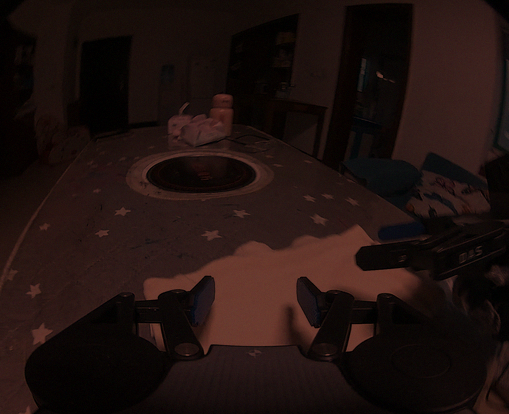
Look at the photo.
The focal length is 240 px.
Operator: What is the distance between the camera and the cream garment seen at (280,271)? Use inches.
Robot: The cream garment seen at (280,271) sits about 8.6 inches away.
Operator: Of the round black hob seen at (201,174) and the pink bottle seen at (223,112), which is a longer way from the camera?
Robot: The pink bottle is farther.
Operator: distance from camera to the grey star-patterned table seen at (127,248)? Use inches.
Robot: It's roughly 9.8 inches from the lens.
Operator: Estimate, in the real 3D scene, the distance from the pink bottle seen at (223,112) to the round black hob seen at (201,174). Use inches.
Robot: Just about 14.3 inches.
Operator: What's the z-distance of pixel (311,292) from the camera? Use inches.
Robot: Pixel (311,292) sits about 4.2 inches away.
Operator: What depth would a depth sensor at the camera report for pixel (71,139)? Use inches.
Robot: It's 89.3 inches away.
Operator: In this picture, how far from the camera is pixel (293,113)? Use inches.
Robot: It's 110.4 inches away.
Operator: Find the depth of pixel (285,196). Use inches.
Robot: The camera is 16.2 inches from pixel (285,196).
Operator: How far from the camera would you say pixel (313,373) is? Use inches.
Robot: Somewhere near 2.0 inches.
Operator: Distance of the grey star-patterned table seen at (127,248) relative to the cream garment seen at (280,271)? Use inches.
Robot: Best guess: 6.9 inches.
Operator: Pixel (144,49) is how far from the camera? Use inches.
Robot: The camera is 124.1 inches from pixel (144,49).
